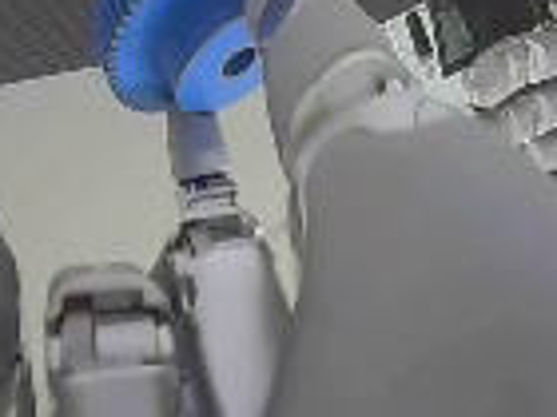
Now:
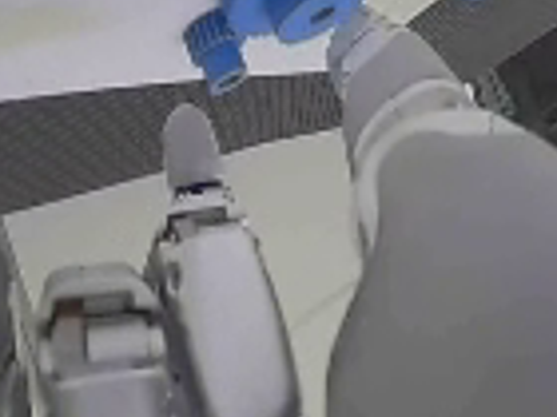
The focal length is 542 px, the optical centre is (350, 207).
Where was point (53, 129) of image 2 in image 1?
out of view
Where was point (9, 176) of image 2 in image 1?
out of view
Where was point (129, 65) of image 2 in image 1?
out of view
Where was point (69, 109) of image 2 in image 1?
out of view
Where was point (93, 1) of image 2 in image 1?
out of view
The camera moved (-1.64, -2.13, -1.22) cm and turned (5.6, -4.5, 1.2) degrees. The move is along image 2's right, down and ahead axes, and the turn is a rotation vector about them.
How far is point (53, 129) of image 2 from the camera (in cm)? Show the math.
In image 1: out of view, so can't triangulate
Estimated depth ≈ 22.1 cm
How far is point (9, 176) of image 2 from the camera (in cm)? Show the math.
In image 1: out of view, so can't triangulate
Estimated depth ≈ 24.3 cm
